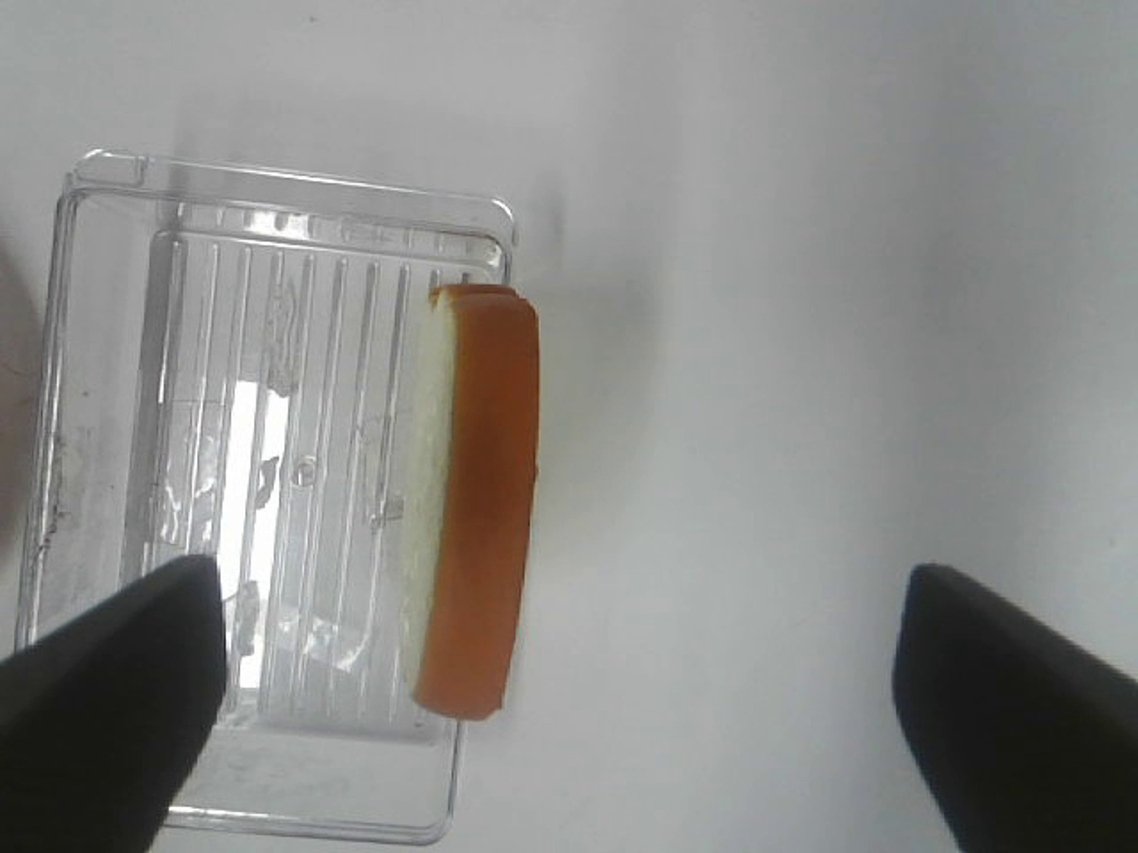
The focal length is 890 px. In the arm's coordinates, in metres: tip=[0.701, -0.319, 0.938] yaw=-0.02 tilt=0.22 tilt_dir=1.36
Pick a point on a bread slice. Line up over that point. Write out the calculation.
Bread slice: pixel (475, 374)
Where the gripper would land: (550, 497)
Error right in the picture ≈ -0.016 m
Error up in the picture ≈ 0.026 m
Picture right, in the arm's axes = (cos(yaw), sin(yaw)) = (cos(-0.02), sin(-0.02)) = (1.000, -0.020)
Picture up, in the arm's axes = (-sin(yaw), cos(yaw)) = (0.020, 1.000)
Move = error right * picture right + error up * picture up = -0.016 * (1.000, -0.020) + 0.026 * (0.020, 1.000) = (-0.015, 0.026) m
Goal = tip + move = (0.701, -0.319) + (-0.015, 0.026) = (0.686, -0.293) m
Distance to move = sqrt((-0.015)^2 + 0.026^2) = 0.030 m
Lined up already (within 0.02 m)? 0.030 >= 0.02, so no
